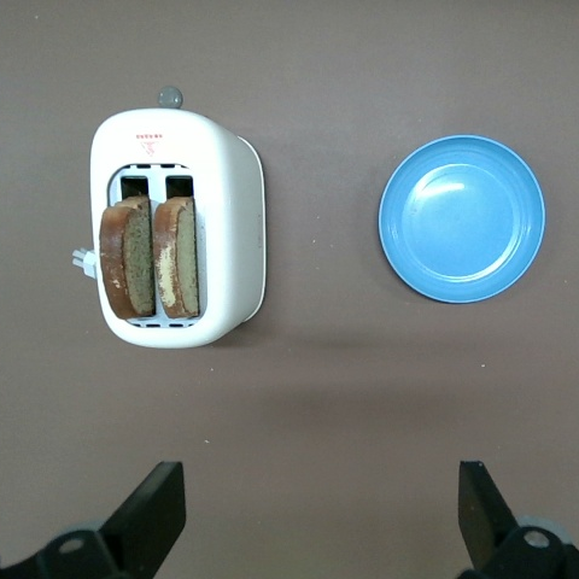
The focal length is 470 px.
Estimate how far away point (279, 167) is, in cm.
56.9
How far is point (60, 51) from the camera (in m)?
0.552
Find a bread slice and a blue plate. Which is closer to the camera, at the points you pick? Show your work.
Bread slice: pixel (124, 228), depth ≈ 37.9 cm
Blue plate: pixel (462, 202), depth ≈ 56.4 cm
Depths: 37.9 < 56.4
Closer to the camera: bread slice
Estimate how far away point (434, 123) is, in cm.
55.9
